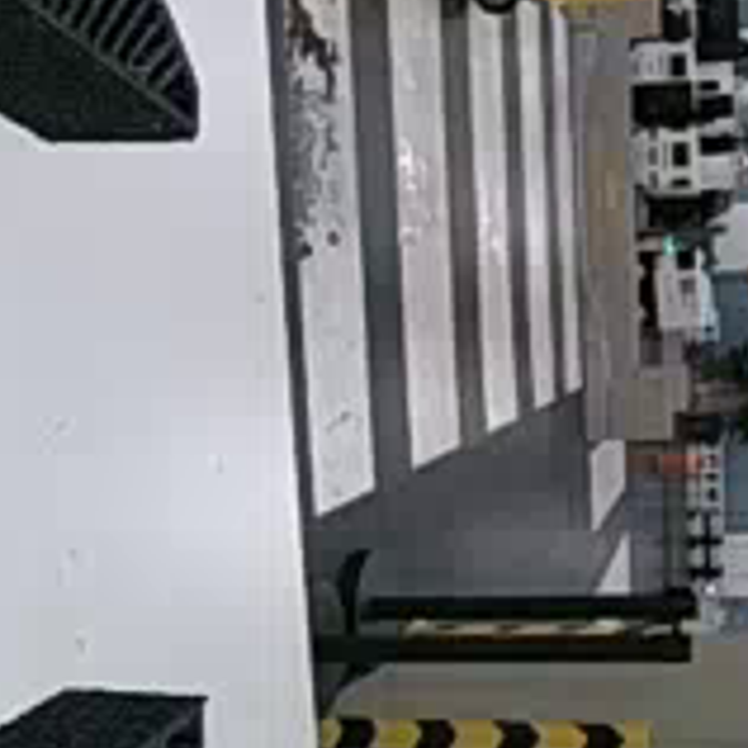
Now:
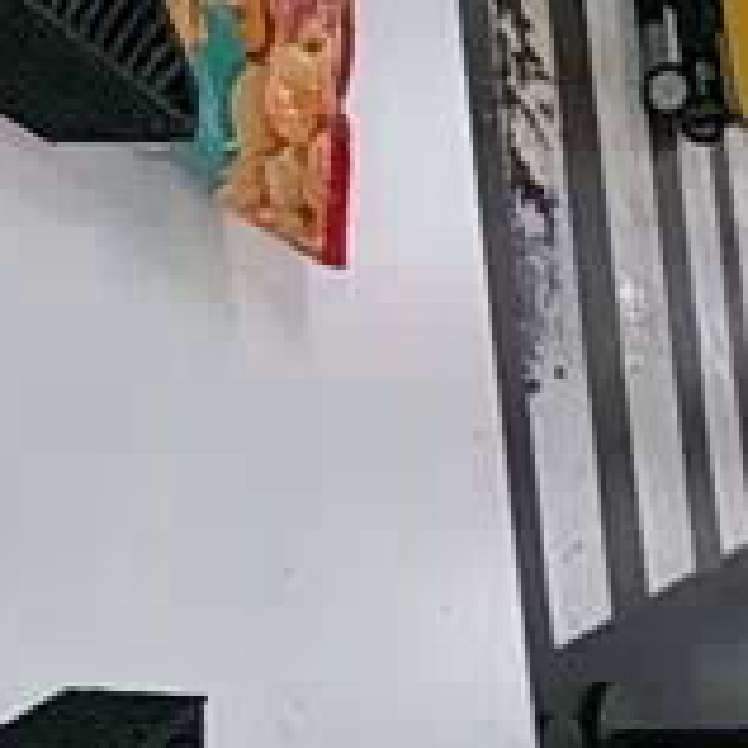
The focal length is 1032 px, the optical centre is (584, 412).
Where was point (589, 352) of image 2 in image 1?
[365, 220]
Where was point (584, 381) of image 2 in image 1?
[358, 248]
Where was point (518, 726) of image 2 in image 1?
[288, 574]
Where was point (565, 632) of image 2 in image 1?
[327, 500]
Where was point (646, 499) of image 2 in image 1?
[415, 372]
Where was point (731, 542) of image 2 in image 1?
[496, 419]
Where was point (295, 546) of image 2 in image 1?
[71, 397]
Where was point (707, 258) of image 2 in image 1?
[491, 133]
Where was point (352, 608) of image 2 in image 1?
[129, 462]
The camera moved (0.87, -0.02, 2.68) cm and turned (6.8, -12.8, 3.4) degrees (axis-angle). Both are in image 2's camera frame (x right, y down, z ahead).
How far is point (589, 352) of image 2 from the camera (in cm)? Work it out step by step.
In image 1: (365, 220)
Lens distortion: small
Without the rotation = (365, 220) rotated by (-6.8, 12.8, -3.4) degrees = (593, 354)
Disparity in x = 593 - 589 = 4 px, too small to triangulate
Depth ≈ 289.7 cm
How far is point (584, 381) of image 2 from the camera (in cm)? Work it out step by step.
In image 1: (358, 248)
Lens distortion: small
Without the rotation = (358, 248) rotated by (-6.8, 12.8, -3.4) degrees = (588, 381)
Disparity in x = 588 - 584 = 4 px, too small to triangulate
Depth ≈ 284.6 cm
